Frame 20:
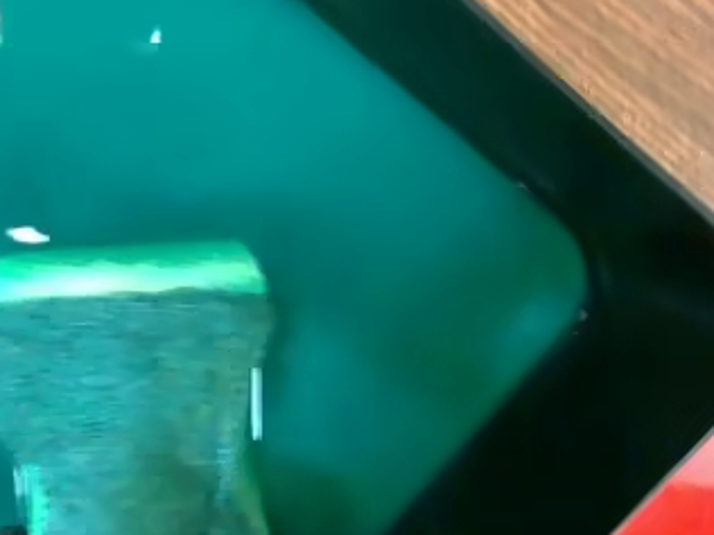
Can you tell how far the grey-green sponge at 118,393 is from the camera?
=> roughly 125 millimetres
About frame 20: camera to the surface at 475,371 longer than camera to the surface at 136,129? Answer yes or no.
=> yes
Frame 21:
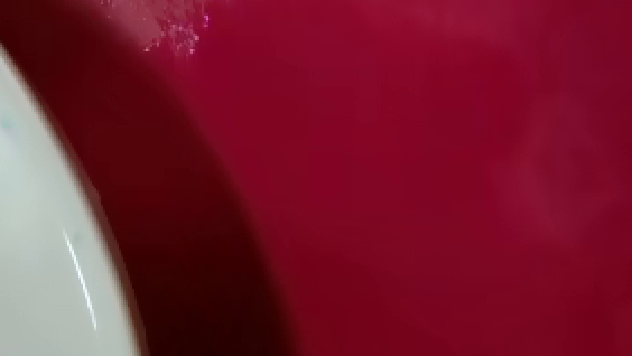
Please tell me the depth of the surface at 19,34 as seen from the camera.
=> roughly 95 millimetres
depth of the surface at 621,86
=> roughly 88 millimetres
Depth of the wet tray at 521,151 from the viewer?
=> roughly 90 millimetres
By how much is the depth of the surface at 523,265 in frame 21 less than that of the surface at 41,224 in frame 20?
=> 50 millimetres
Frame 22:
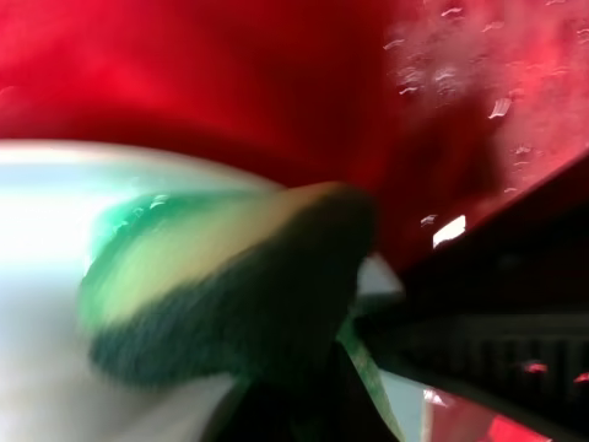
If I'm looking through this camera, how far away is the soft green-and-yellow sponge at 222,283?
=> roughly 86 millimetres
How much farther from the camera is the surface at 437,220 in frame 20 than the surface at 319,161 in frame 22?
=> 58 millimetres
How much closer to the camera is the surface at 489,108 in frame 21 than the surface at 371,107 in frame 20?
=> 61 millimetres
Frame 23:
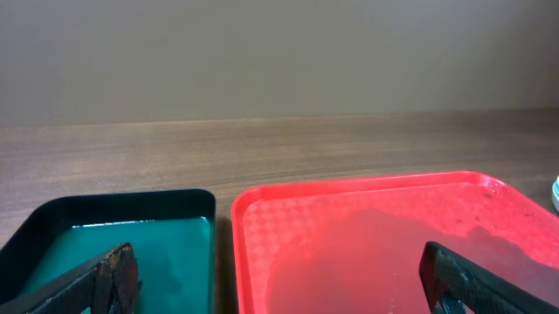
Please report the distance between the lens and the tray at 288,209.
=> roughly 370 millimetres
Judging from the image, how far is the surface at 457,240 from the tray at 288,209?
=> roughly 207 millimetres
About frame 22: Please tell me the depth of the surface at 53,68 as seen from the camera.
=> roughly 72 millimetres
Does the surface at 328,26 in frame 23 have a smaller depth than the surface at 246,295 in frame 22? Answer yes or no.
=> no
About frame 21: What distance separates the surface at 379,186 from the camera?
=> roughly 92 millimetres
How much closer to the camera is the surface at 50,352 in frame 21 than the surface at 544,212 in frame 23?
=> 282 millimetres
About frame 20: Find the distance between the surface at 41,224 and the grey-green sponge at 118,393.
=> roughly 41 millimetres
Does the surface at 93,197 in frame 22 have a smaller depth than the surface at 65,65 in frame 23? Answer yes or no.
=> yes
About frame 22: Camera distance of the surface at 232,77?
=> roughly 87 millimetres
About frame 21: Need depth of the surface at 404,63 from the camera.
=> roughly 90 millimetres
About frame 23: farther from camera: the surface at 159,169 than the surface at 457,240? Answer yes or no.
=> yes
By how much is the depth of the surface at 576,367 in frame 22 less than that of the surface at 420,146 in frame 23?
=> 467 millimetres
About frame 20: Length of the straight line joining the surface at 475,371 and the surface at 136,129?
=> roughly 89 millimetres
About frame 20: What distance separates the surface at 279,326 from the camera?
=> roughly 157 millimetres
